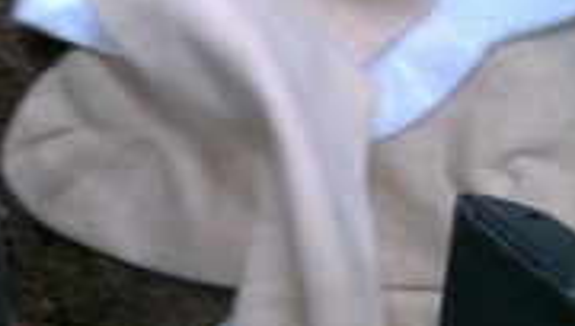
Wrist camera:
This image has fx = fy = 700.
Query: please estimate depth for the long beige sock seen at (295, 148)
1. 3.3 centimeters 2. 13.8 centimeters 3. 6.8 centimeters
Result: 2
Query: Need depth of the spot at pixel (218, 295) from the camera.
1. 4.2 centimeters 2. 8.9 centimeters 3. 19.0 centimeters 4. 2.0 centimeters
Result: 3
Query: Which would the camera see as farther away: the spot at pixel (231, 87) or the spot at pixel (471, 14)?
1. the spot at pixel (471, 14) 2. the spot at pixel (231, 87)
Result: 1
Query: Tell me how far into the scene the spot at pixel (531, 4) sits, measured from the camera.
1. 37.5 centimeters 2. 53.5 centimeters 3. 18.4 centimeters 4. 26.2 centimeters
Result: 3
Query: Find the real distance, not the image one, between the spot at pixel (218, 295) and the spot at pixel (231, 87).
1. 6.6 centimeters 2. 3.2 centimeters 3. 13.9 centimeters
Result: 1
